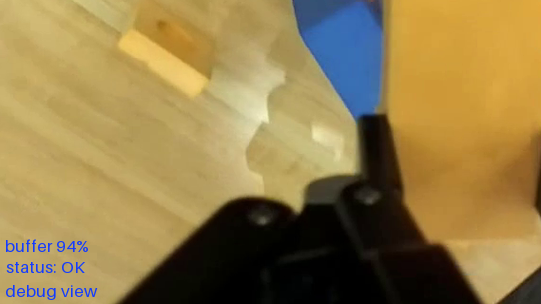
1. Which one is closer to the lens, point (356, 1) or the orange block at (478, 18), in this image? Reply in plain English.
From the camera's viewpoint, the closer of point (356, 1) and the orange block at (478, 18) is the orange block at (478, 18).
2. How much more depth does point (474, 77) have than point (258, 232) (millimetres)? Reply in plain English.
The depth of point (474, 77) minus the depth of point (258, 232) comes out to 47 millimetres.
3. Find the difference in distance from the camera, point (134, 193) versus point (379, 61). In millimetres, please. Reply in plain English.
Measured from the camera, point (134, 193) sits behind point (379, 61) by 375 millimetres.
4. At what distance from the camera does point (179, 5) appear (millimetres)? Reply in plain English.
The camera is separated from point (179, 5) by 614 millimetres.
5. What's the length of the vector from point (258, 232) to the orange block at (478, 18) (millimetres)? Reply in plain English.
The 3D distance between point (258, 232) and the orange block at (478, 18) comes to 78 millimetres.
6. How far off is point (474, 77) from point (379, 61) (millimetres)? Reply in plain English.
The segment joining point (379, 61) and point (474, 77) has a length of 190 millimetres.
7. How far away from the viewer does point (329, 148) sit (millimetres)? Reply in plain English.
The z-distance from the camera to point (329, 148) is 698 millimetres.
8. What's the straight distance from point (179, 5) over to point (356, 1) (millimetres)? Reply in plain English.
A straight line from point (179, 5) to point (356, 1) would be 310 millimetres long.
